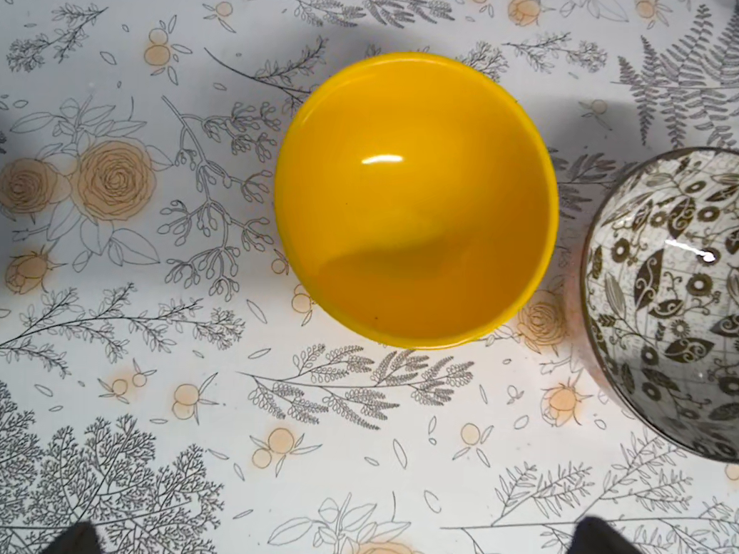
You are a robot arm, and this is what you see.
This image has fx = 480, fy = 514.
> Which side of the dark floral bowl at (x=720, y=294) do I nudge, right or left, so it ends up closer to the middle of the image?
Right.
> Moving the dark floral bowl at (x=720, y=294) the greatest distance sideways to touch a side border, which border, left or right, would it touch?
Left.
